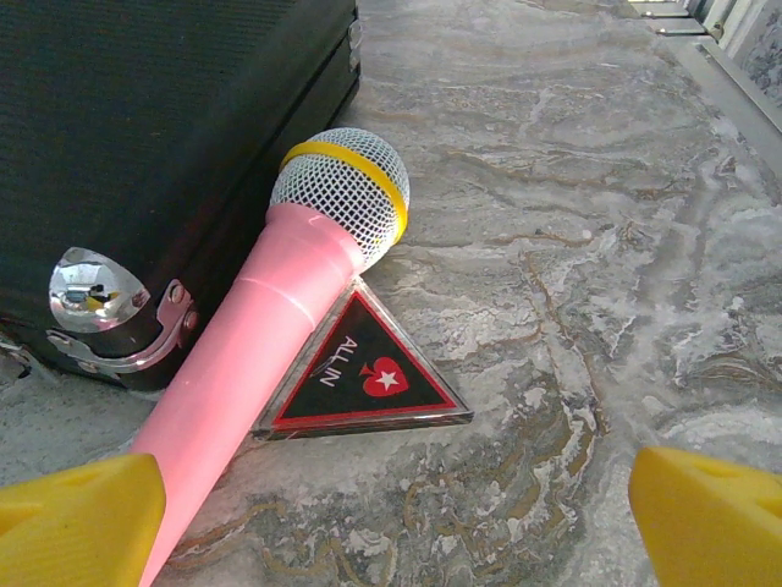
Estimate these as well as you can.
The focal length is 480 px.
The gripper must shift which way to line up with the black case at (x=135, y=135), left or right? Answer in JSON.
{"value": "left"}
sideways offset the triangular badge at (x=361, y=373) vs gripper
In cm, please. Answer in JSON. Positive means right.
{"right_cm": -1.1}
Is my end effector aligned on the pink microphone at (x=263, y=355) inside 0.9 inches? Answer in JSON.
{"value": false}
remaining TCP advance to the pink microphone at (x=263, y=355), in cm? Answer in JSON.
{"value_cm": 5.2}
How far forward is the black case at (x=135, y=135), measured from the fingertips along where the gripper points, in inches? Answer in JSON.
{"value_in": 3.3}
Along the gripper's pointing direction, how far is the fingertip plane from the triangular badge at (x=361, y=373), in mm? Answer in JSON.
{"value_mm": 65}
